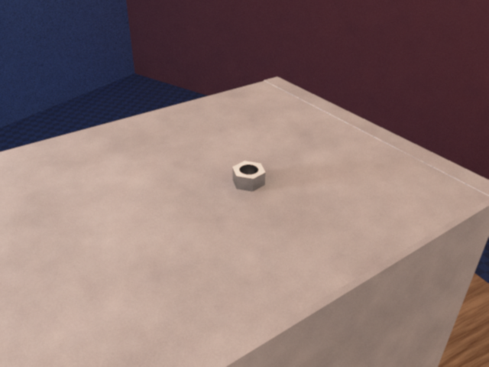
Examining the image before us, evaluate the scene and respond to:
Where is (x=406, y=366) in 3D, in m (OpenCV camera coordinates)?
(0.120, 0.135, 0.352)

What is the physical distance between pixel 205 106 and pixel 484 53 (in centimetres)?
237.5

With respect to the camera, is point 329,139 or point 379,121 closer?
point 329,139

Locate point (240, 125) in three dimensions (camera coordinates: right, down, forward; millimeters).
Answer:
(-3, -47, 383)

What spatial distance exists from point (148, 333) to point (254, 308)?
5.0 centimetres

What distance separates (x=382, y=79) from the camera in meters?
2.73

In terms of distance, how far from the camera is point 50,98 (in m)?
3.33

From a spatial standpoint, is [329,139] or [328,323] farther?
[329,139]

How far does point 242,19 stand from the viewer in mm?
3084

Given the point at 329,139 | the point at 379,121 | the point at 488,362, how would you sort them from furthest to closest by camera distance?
the point at 379,121, the point at 488,362, the point at 329,139

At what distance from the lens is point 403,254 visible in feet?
0.85

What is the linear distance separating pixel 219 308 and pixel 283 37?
292.2 cm

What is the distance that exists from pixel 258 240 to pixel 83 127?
306.7 centimetres

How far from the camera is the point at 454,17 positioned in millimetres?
2366

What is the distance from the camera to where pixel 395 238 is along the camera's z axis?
269 millimetres

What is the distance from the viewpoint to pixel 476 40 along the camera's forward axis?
2.36m

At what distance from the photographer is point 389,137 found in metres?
0.37
